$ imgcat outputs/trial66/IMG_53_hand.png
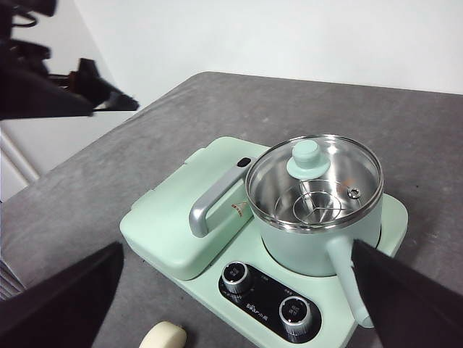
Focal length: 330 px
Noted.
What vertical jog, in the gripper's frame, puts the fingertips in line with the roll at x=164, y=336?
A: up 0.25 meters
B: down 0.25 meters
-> B
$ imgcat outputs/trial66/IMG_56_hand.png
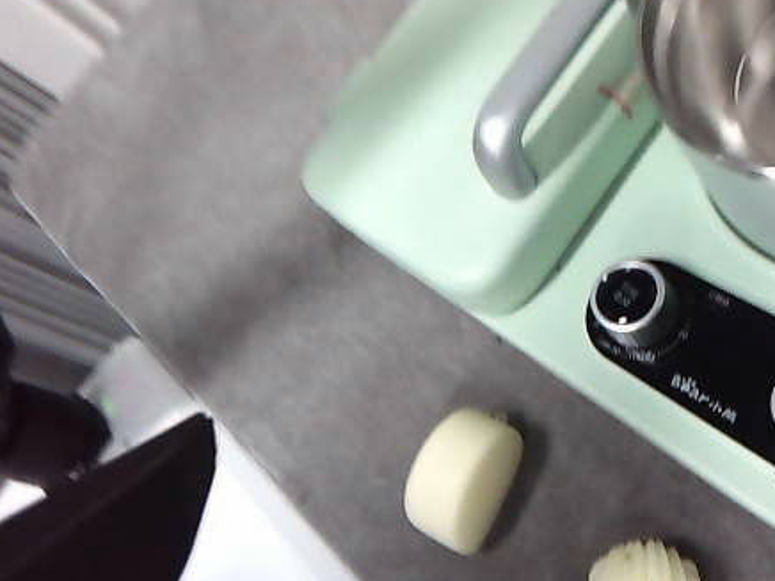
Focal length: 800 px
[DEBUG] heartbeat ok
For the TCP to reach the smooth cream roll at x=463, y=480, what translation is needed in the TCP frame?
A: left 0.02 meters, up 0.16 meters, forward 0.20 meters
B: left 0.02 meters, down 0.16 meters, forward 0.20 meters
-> B
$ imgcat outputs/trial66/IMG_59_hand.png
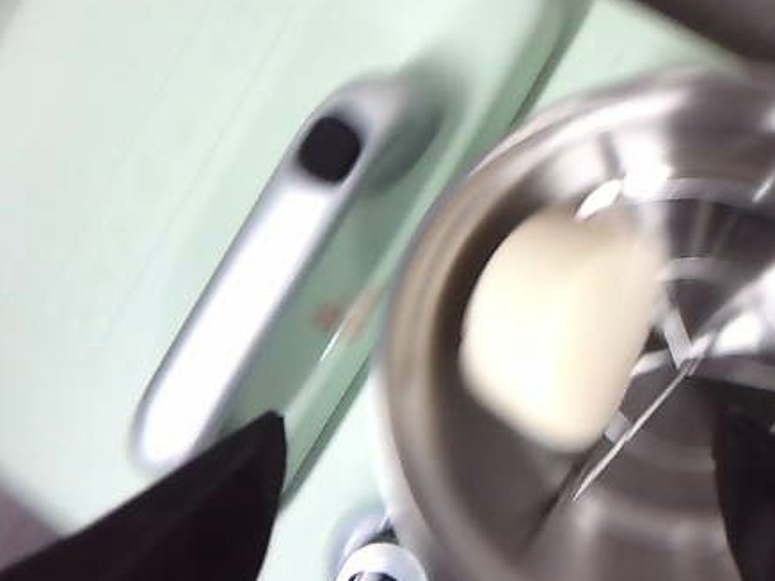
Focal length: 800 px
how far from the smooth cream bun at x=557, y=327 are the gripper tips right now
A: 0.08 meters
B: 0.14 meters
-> A
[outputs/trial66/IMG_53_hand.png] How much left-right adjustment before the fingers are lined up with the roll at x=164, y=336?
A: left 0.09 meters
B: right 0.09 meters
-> A
